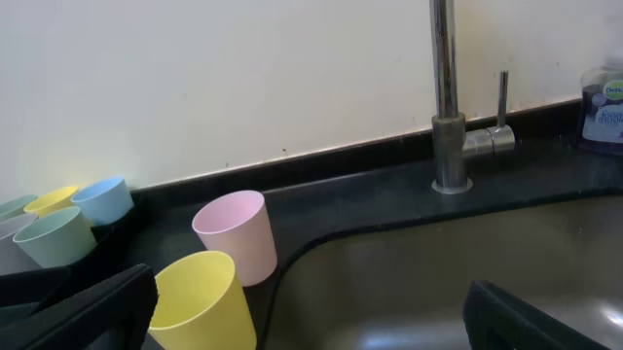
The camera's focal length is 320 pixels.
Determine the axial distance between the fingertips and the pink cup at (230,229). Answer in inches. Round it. 7 in.
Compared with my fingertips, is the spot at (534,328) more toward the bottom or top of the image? Bottom.
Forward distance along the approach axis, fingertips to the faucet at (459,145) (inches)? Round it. 11 in.
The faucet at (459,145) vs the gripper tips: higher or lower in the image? Higher.
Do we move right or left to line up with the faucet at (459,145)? Right.
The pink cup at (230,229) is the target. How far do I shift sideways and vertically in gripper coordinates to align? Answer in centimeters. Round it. Left by 8 cm / down by 11 cm.
